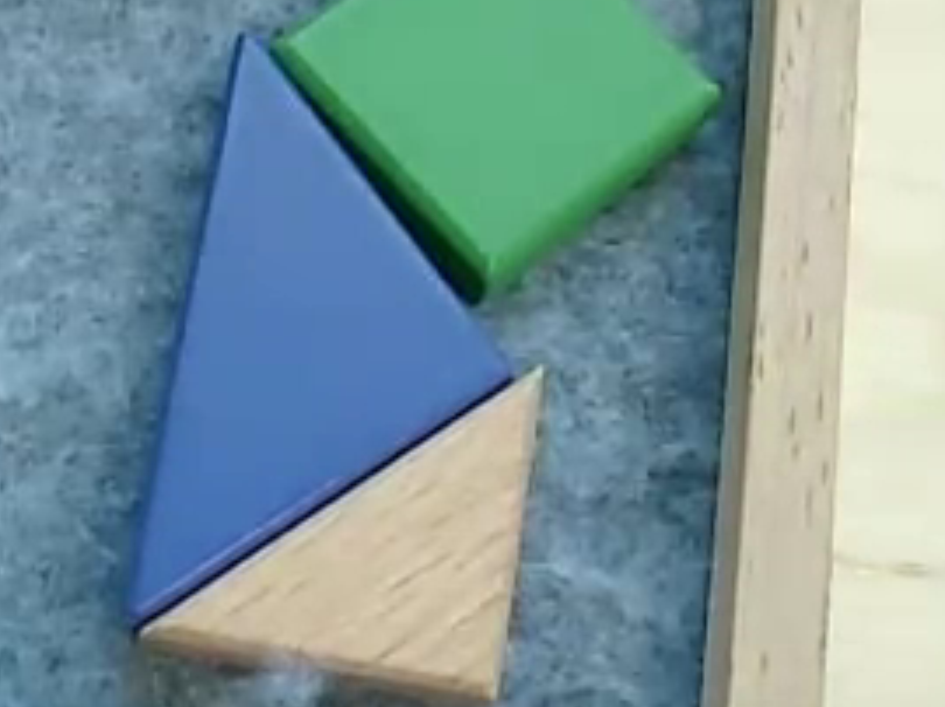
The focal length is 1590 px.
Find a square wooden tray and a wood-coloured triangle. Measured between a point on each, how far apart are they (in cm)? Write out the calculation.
Square wooden tray: at (768, 355), depth: about 16.0 cm
Wood-coloured triangle: at (386, 589), depth: about 14.5 cm
Offset in the image plane: about 4.5 cm
Depth offset = 16.0 - 14.5 = 1.5 cm
Straight-line distance = sqrt(offset in the image plane^2 + depth offset^2) = sqrt(4.5^2 + 1.5^2) = 4.7 cm
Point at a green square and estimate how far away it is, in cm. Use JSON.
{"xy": [498, 78], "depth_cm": 16.0}
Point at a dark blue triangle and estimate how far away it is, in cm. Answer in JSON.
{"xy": [302, 341], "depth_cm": 15.2}
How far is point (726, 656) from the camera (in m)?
0.152
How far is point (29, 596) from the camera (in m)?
0.147
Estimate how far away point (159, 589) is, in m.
0.145
